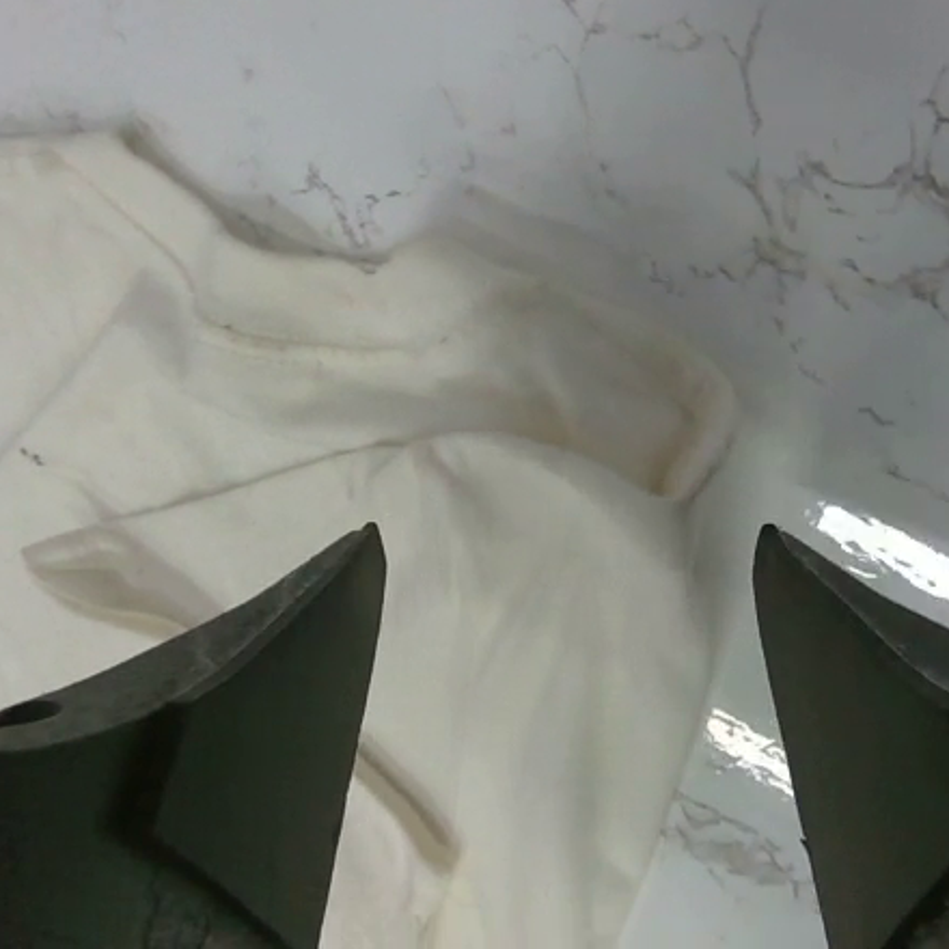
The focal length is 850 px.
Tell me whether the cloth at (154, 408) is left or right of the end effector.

Left

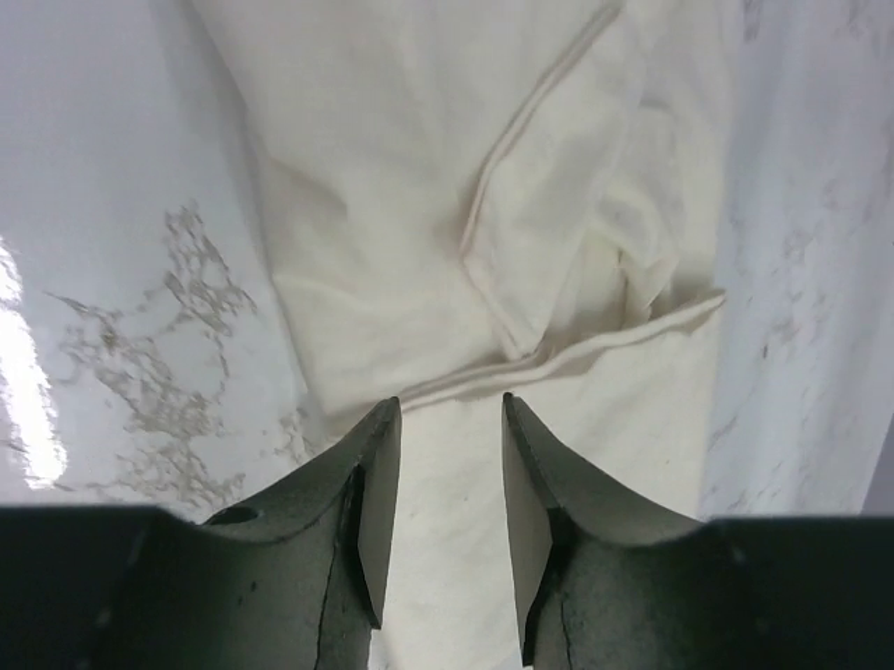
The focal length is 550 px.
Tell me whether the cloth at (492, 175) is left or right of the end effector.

Right

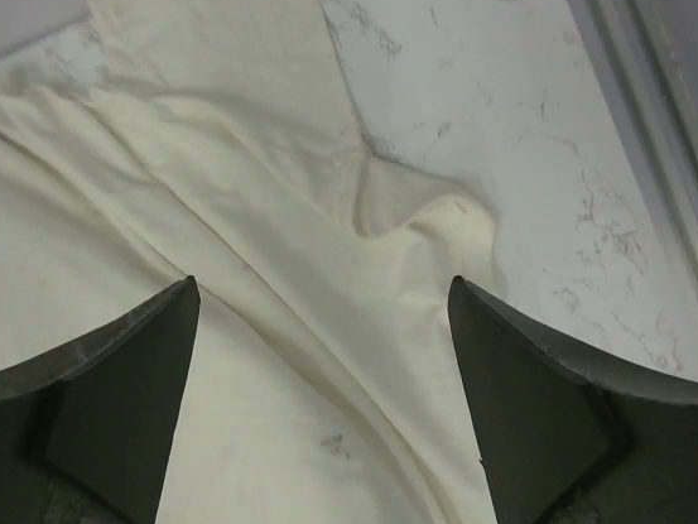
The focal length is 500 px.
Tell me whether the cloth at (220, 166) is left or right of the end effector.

Left

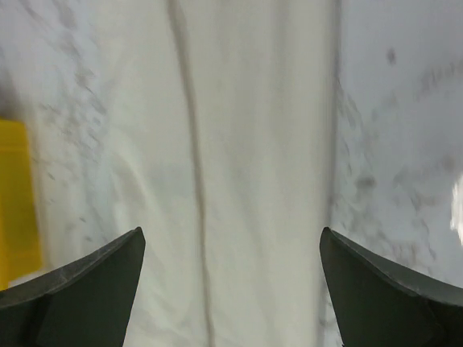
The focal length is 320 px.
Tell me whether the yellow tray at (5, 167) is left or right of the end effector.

Left

